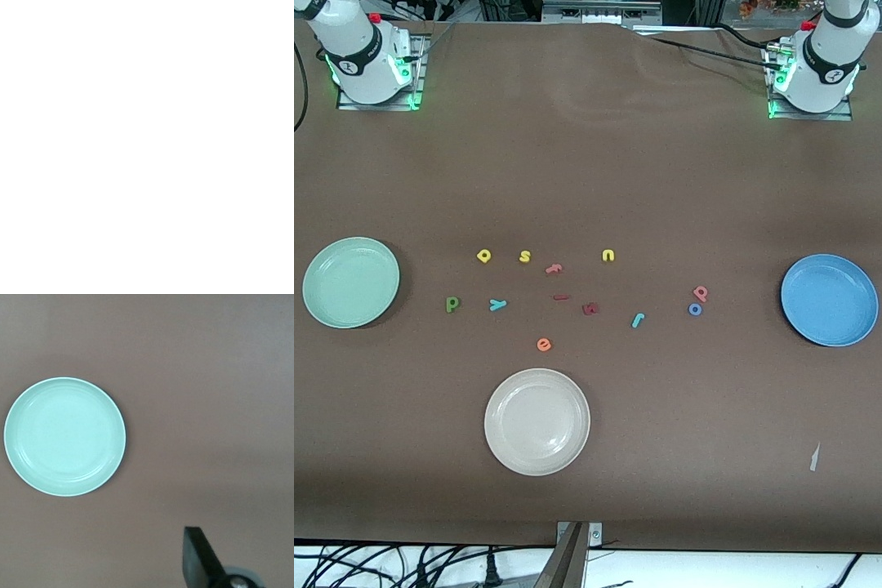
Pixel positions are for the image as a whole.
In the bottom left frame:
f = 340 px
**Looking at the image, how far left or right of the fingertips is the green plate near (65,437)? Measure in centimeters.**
left by 5.9

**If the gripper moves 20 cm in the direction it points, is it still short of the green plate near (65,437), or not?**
yes

